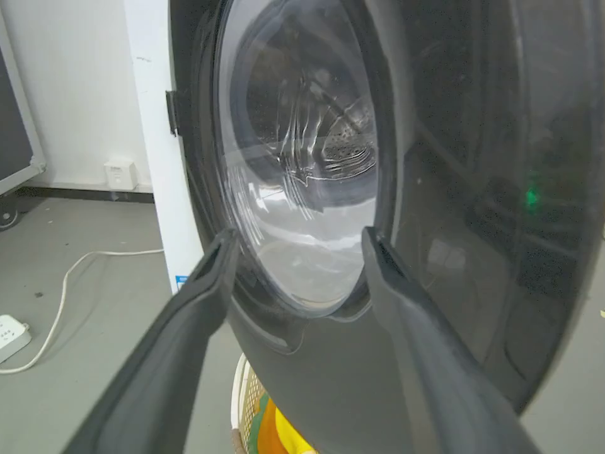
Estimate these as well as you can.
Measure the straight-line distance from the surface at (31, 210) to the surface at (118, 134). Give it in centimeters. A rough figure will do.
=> 43 centimeters
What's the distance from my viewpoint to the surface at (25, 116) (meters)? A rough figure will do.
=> 0.92 meters
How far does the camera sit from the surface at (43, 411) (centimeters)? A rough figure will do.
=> 52 centimeters
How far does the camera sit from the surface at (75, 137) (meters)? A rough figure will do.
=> 1.02 meters
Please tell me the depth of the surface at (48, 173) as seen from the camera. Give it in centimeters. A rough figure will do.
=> 110 centimeters
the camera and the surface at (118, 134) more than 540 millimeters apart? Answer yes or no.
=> yes
